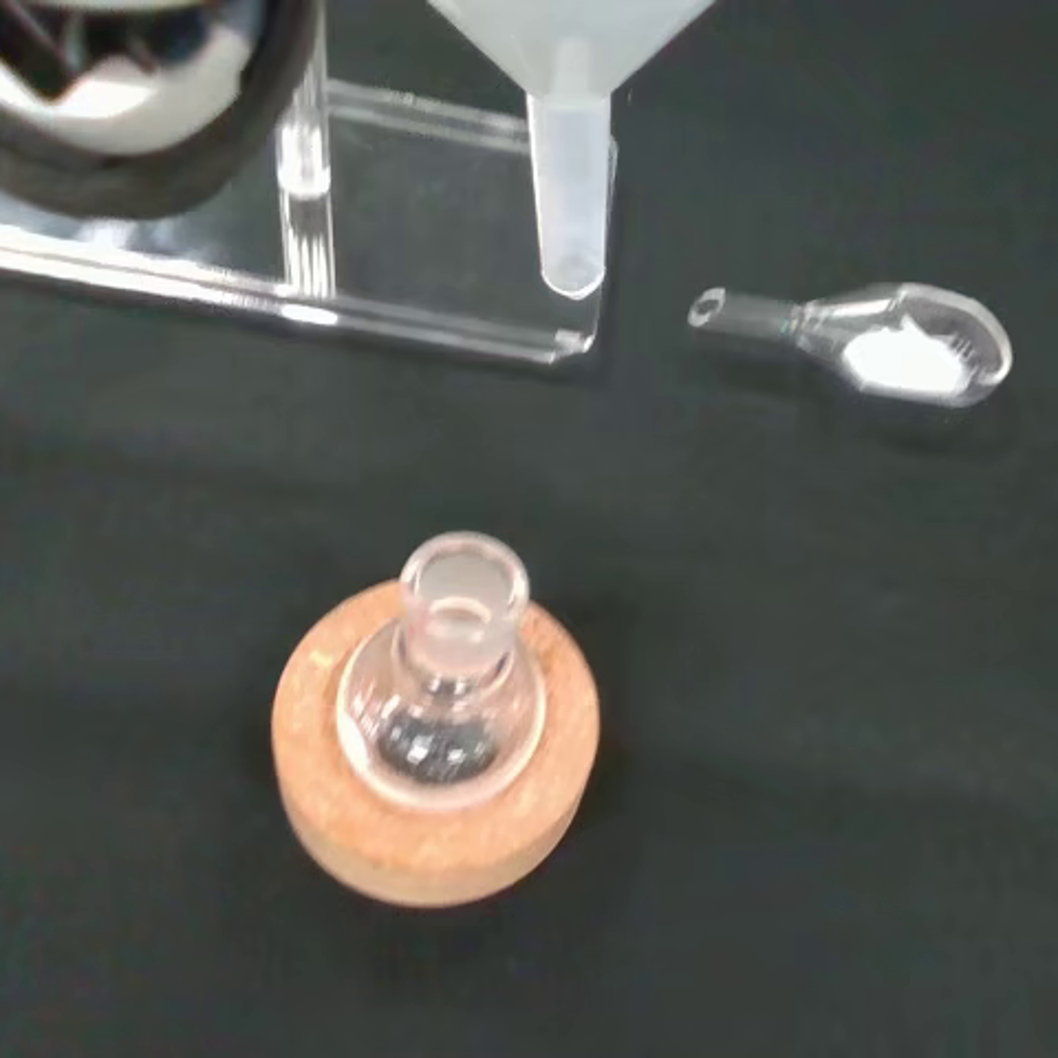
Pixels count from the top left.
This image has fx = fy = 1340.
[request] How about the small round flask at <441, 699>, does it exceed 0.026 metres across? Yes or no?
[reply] Yes.
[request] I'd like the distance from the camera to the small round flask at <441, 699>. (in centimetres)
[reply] 30.6 centimetres.
